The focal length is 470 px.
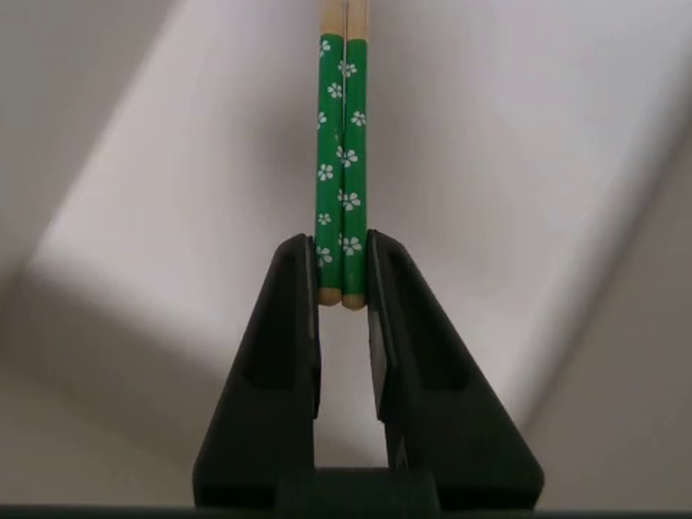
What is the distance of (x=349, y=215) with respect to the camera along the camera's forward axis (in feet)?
0.424

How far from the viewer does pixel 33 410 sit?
0.805ft

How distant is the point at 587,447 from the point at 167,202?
0.269 metres

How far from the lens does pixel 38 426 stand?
0.779 ft

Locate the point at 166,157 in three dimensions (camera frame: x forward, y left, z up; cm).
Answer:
(28.1, 11.0, 6.2)

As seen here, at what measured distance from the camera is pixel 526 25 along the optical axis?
31.0cm

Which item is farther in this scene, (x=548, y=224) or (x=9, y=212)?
(x=548, y=224)

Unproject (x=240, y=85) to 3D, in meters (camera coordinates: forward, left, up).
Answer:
(0.285, 0.065, 0.107)

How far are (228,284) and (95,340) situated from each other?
90 millimetres

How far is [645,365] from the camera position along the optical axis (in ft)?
0.816

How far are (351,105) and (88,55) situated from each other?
167 millimetres

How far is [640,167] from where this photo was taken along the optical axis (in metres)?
0.324

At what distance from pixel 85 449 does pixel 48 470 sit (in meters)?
0.032

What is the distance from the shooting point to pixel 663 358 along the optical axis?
0.241 meters

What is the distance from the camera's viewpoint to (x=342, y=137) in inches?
5.31

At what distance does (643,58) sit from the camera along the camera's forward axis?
32.0 centimetres

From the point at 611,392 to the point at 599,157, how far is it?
155 mm

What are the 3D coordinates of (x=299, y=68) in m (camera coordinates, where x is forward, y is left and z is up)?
(0.290, 0.029, 0.118)

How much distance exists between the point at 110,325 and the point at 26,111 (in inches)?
5.32
